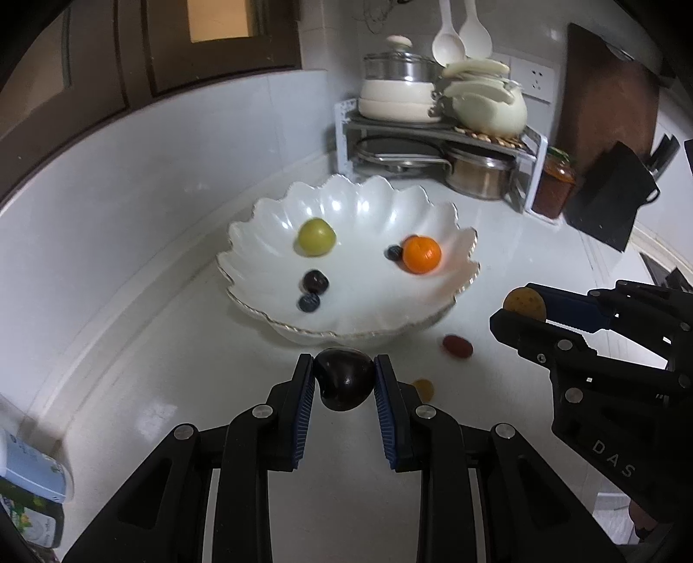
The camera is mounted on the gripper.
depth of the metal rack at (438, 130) 39.4 centimeters, roughly.
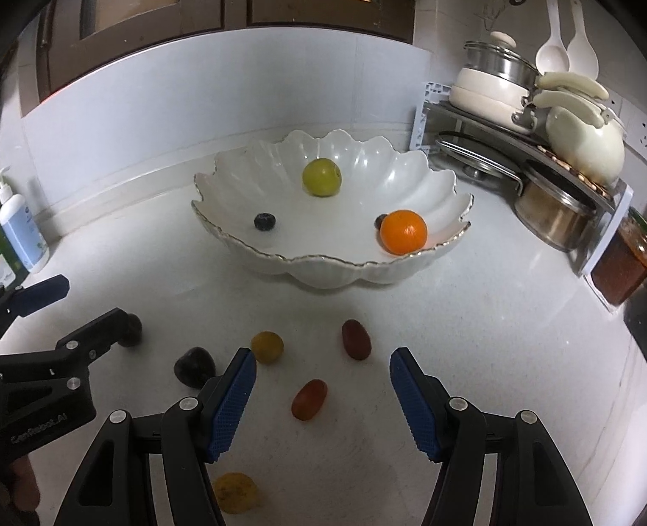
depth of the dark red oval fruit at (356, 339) 17.4 centimeters, roughly.
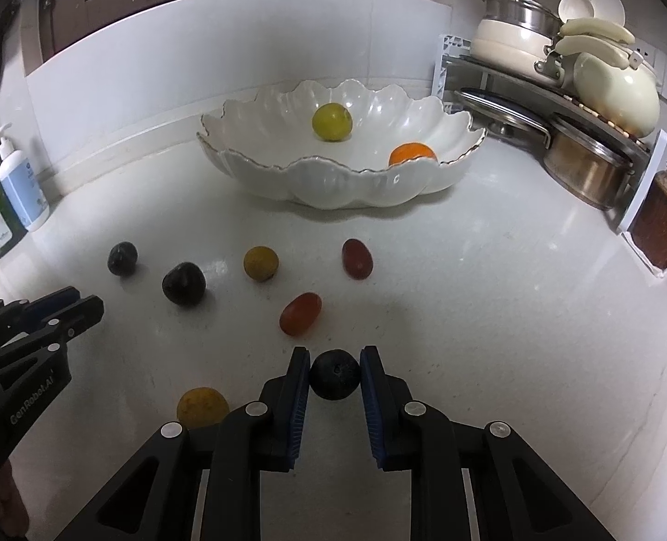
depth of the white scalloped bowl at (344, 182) 17.0 centimeters, roughly.
